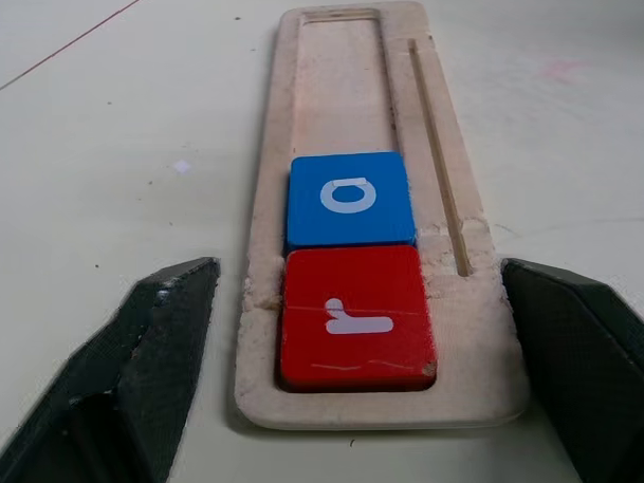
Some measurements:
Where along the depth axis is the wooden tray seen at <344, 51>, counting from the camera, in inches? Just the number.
7
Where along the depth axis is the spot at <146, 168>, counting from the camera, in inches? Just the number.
5
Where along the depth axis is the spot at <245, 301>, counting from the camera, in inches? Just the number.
4
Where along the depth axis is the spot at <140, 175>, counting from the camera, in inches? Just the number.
5
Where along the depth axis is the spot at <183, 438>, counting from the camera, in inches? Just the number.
3
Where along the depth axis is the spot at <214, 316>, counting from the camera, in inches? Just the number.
4
